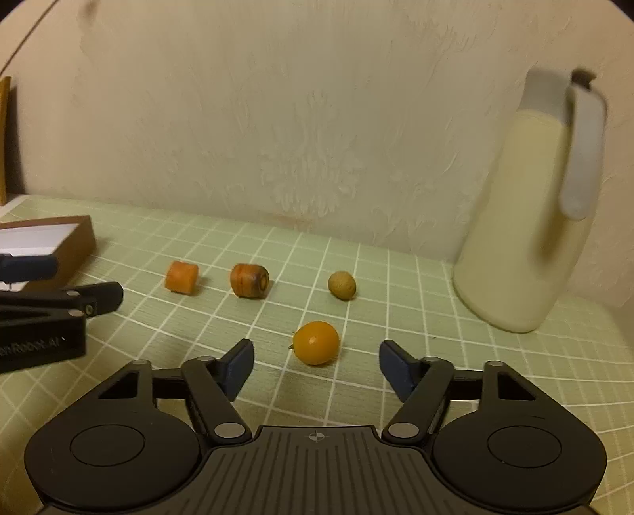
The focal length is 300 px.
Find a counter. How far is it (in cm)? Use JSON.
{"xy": [396, 285], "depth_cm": 31.8}
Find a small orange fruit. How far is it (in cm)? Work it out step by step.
Location: (316, 343)
Edge pixels: (293, 338), (339, 349)
Span in the image = √((339 − 293)² + (349 − 338)²) = 47 px
Real span ≈ 3.5 cm
Depth = focal length × real span / span in the image = 300 × 3.5 / 47 = 22.3 cm
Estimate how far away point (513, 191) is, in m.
0.221
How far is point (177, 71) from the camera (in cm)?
31.3
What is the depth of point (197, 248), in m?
0.335
